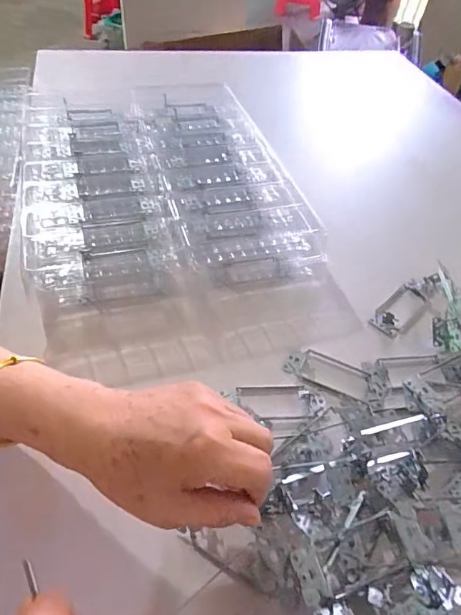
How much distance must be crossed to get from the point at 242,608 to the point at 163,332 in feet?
0.866

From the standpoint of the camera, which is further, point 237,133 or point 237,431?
point 237,133

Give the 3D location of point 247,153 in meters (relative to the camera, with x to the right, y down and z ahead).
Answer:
(0.026, -0.240, 0.660)

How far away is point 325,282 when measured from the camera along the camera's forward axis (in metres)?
0.540

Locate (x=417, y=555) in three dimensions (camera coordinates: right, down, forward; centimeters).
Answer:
(14.0, 18.6, 31.7)

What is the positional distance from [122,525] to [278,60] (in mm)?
1059

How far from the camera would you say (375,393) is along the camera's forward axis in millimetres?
433

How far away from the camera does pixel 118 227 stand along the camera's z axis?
51.0 cm

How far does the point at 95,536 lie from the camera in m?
0.337

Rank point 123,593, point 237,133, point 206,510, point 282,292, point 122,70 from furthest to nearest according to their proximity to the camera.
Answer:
point 122,70 → point 237,133 → point 282,292 → point 123,593 → point 206,510

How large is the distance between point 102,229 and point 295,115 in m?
0.832

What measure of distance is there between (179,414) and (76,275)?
26.5 cm

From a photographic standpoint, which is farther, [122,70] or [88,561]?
[122,70]

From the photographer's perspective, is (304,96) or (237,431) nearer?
(237,431)

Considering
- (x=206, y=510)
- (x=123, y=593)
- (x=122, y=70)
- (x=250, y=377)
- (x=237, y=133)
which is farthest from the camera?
(x=122, y=70)

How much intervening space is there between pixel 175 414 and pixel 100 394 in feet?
0.193

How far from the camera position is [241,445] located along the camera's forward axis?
0.266m

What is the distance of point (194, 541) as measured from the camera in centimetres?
33.2

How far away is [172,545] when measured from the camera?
0.335m

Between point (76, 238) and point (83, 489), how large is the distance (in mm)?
277

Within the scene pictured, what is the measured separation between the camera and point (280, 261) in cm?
51.9

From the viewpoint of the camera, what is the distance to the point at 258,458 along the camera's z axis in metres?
0.269

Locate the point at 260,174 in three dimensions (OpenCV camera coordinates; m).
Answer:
(0.044, -0.195, 0.622)
